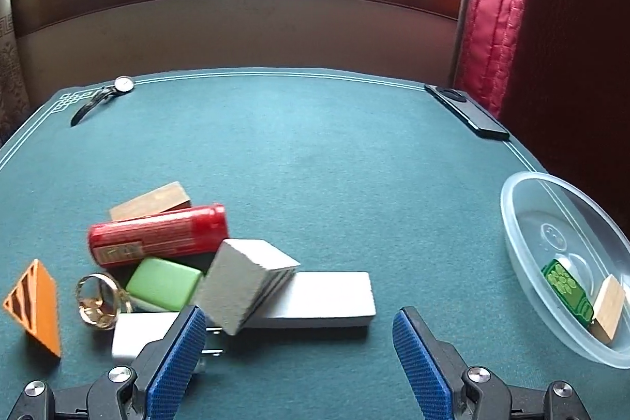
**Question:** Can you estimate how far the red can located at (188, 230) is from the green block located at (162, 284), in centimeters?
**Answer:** 3.5 centimeters

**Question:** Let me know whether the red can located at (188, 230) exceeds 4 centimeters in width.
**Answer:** no

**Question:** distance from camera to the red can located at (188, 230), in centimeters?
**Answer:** 17.9 centimeters

